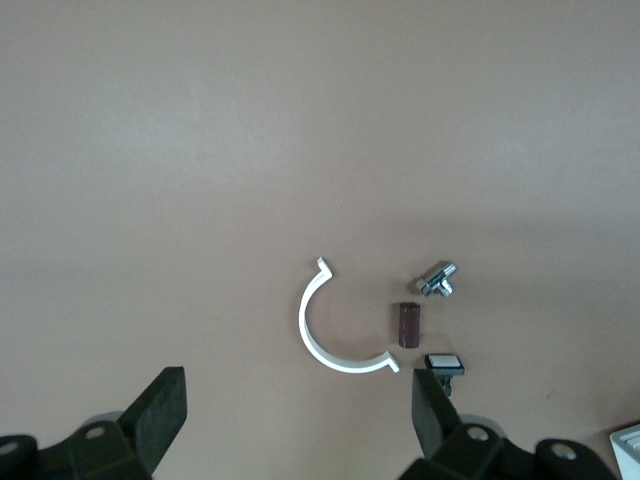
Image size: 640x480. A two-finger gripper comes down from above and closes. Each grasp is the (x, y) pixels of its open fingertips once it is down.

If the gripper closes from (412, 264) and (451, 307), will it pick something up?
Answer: Yes

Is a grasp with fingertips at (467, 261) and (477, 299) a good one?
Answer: No

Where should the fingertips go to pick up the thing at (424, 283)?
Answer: [[428, 264], [450, 297]]

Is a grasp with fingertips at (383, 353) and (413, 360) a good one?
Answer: No

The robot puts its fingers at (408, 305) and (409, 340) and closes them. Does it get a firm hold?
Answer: No

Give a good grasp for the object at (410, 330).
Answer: [[391, 322], [424, 323]]

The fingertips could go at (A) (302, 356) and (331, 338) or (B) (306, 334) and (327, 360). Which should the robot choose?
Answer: A

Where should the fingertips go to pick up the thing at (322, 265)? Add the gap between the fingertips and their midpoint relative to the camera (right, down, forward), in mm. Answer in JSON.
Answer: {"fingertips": [[304, 348], [321, 337]], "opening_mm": 31, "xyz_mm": [-15, 146, 574]}

